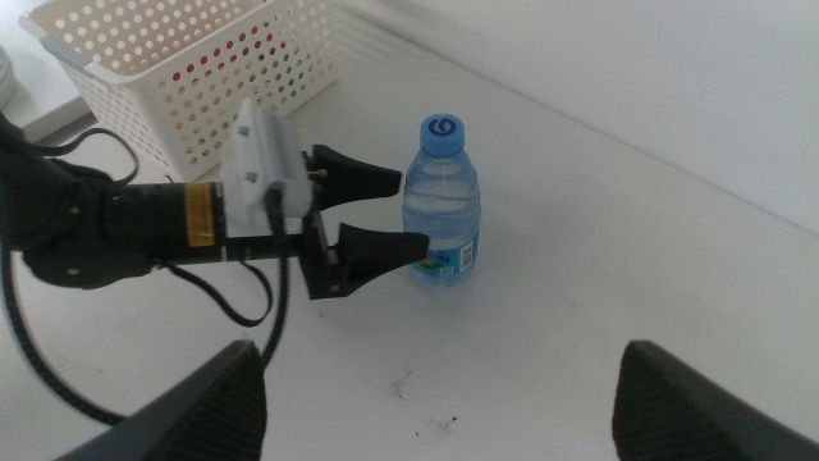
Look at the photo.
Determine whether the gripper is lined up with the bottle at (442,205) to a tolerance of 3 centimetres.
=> no
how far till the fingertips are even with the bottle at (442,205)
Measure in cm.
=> 31.6
